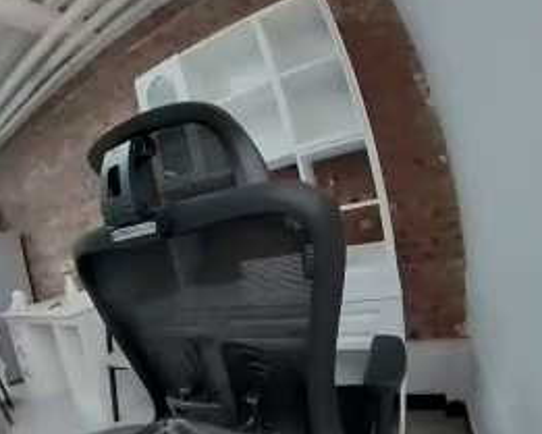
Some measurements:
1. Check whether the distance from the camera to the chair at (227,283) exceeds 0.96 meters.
No
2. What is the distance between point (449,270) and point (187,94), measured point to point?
1.46 meters
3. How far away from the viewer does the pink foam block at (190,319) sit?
No pink foam block in view, so I can't say.
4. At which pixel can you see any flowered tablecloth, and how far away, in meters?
I can't spot any flowered tablecloth.
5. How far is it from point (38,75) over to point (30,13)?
0.49 meters
